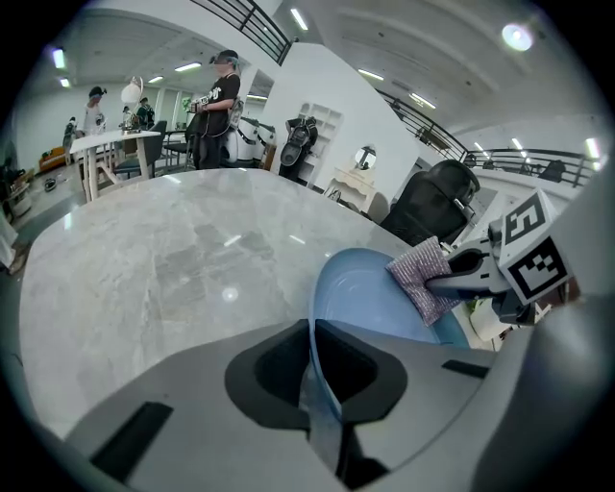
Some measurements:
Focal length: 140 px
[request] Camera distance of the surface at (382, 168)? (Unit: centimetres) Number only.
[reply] 283.9
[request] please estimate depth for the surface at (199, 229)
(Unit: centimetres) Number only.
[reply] 15.6
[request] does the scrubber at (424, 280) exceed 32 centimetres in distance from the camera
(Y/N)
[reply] N
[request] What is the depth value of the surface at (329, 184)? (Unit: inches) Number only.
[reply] 127.1
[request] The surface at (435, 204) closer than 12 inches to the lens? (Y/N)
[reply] N
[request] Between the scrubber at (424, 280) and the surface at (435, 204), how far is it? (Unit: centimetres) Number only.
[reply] 62.5
